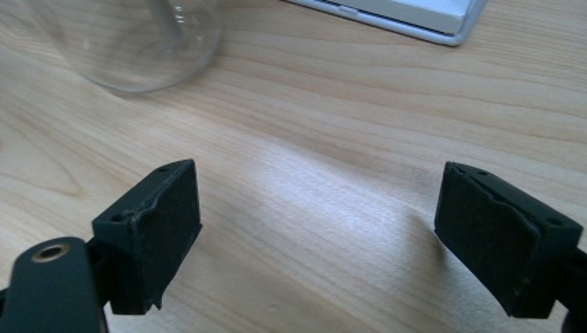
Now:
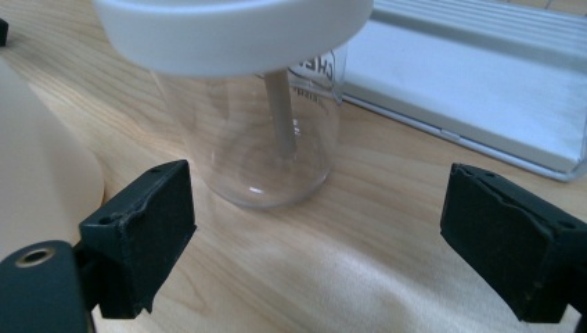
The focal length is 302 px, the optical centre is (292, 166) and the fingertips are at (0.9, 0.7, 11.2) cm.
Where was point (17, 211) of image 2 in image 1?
out of view
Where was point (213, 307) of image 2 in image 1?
[90, 190]
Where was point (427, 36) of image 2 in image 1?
out of view
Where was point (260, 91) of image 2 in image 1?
out of view
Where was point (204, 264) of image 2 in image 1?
[81, 153]
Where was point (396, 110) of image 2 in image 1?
out of view
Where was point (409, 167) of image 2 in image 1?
[305, 46]
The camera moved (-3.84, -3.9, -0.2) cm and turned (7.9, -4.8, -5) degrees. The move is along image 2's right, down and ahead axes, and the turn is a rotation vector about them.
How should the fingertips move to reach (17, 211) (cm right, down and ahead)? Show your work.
Same point in image 1: out of view, so can't triangulate
Depth by eye ≈ 11.6 cm
Right of the camera ≈ -10.7 cm
Down from the camera ≈ 1.8 cm
Offset = (right, down, depth) - fingertips = (-10.7, 1.8, 11.6) - (0.9, 0.7, 11.2) = (-11.6, 1.1, 0.4) cm
Between the fingers? no
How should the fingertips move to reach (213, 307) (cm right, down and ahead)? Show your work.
Same point in image 1: (90, 190)
Lens distortion: small
Corrected for the turn = (90, 190) rotated by (-7.9, 4.8, 5) degrees = (119, 214)
Disparity in x = 119 - 213 = -94 px
Pixels from centre = 119 - 292 = -173 px
Depth = (focal length * move right - pixels from centre * move ahead) / disparity = (302 * (-3.84) - (-173) * (-0.2)) / (-94) = (-1159.68 - 34.6) / (-94) = -1194.28 / (-94) = 12.7 cm
Right of the camera = (x - centre x) * depth / focal length = (213 - 292) * 12.7 / 302 = -3.3 cm
Down from the camera = (y - centre y) * depth / focal length = (307 - 166) * 12.7 / 302 = 5.9 cm
Offset = (right, down, depth) - fingertips = (-3.3, 5.9, 12.7) - (0.9, 0.7, 11.2) = (-4.2, 5.2, 1.5) cm
Between the fingers? no
